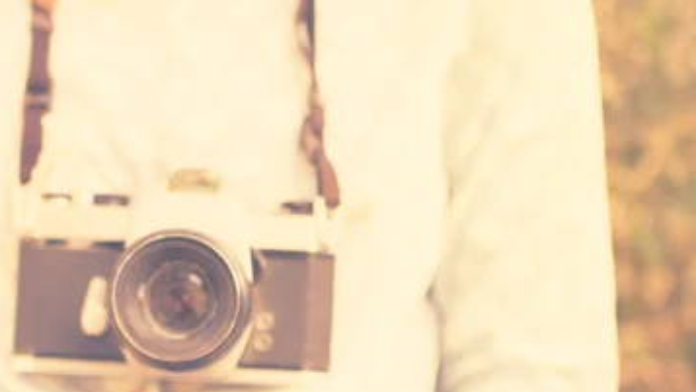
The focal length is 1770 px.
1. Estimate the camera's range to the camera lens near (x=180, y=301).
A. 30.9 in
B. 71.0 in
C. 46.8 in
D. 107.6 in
A.
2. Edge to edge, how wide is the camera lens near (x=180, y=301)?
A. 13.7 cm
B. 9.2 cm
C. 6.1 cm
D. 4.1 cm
C.
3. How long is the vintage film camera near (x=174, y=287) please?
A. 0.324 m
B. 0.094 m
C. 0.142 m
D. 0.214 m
C.
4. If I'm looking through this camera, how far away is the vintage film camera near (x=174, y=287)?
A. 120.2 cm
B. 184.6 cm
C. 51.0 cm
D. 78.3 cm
D.
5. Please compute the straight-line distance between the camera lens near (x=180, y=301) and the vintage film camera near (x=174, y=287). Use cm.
0.7 cm
